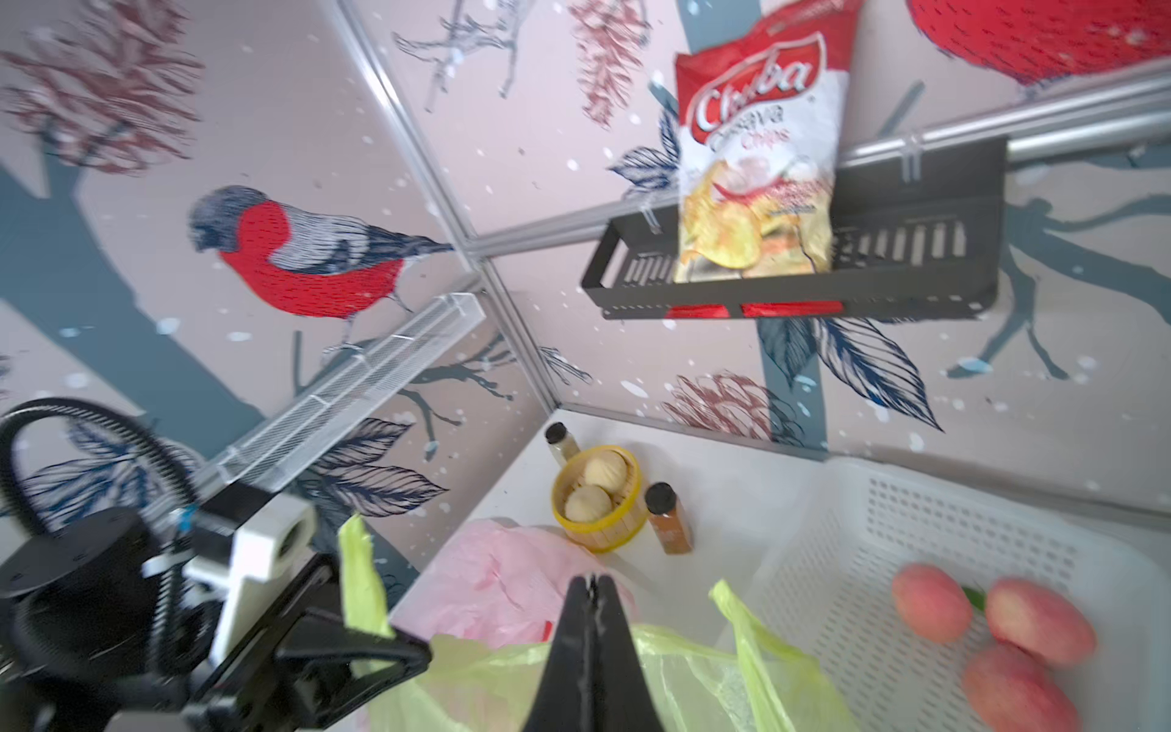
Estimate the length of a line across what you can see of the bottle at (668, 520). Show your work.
Real span: about 10.9 cm
Edge pixels: (654, 484), (681, 553)
Span in pixels = sqrt((681 - 654)^2 + (553 - 484)^2) = 74 px
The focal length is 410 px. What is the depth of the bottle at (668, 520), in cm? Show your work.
Distance from the camera = focal length * real span / span in pixels = 410 * 10.9 / 74 = 60.4 cm
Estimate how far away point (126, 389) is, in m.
0.538
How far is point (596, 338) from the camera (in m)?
0.864
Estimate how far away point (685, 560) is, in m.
0.603
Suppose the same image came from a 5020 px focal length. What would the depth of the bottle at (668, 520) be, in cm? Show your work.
Distance from the camera = focal length * real span / span in pixels = 5020 * 10.9 / 74 = 739.4 cm
